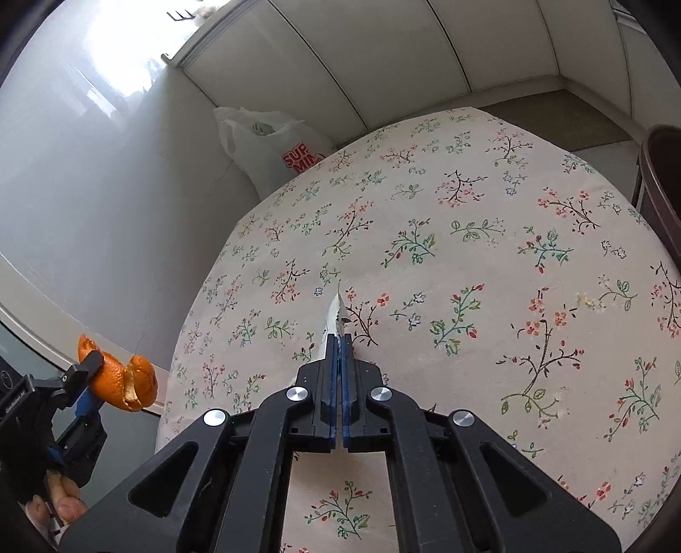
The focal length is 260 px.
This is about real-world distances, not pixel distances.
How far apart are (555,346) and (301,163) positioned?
0.781 metres

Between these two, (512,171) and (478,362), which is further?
(512,171)

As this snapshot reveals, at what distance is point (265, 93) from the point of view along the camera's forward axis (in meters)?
0.699

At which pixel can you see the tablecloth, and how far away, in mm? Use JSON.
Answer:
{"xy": [468, 255], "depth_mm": 183}

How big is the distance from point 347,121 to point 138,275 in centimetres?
79.2

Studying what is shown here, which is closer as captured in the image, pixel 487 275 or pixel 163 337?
pixel 487 275

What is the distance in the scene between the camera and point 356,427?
70 mm

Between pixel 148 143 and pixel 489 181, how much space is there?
766 millimetres

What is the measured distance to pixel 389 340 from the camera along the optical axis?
184 mm

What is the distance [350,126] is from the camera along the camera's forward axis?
81.3 cm

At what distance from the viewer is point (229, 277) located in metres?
0.383

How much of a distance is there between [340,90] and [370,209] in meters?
0.687

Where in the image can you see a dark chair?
[664, 183]

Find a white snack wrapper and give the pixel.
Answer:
(336, 313)

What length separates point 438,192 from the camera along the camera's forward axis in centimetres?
23.5

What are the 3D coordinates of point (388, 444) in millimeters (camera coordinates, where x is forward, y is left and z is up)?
(66, -14, -50)

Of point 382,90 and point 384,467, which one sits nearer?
point 384,467

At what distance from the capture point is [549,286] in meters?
0.133

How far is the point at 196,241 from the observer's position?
0.604 metres

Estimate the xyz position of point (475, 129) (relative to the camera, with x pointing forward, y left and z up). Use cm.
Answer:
(25.9, -16.8, 18.6)
